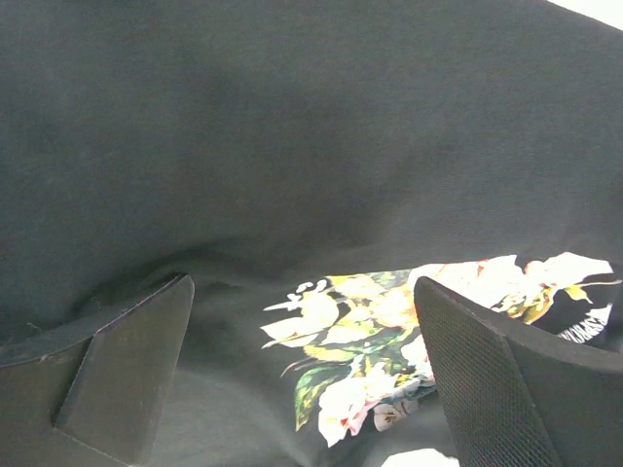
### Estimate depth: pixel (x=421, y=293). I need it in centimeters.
Approximately 14.1 cm.

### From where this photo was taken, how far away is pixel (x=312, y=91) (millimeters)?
Approximately 128 mm.

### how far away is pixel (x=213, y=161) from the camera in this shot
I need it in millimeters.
Approximately 130 mm.

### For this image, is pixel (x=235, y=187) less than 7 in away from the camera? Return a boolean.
True

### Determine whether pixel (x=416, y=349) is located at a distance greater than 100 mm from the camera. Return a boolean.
True

